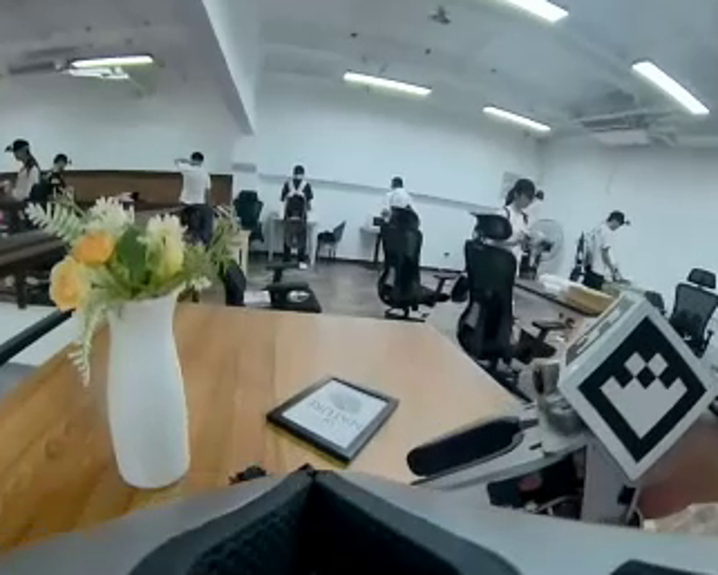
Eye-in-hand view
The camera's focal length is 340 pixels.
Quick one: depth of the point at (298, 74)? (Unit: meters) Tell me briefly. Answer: Relative to the camera, the point at (298, 74) sits at a depth of 4.735 meters.
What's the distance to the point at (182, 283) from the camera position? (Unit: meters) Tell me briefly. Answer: The range from the camera to the point at (182, 283) is 0.303 meters.
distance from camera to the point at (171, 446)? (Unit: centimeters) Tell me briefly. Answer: The z-distance from the camera to the point at (171, 446) is 32.9 centimeters.
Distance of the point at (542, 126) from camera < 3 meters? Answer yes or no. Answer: No
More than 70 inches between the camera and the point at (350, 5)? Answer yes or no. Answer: Yes
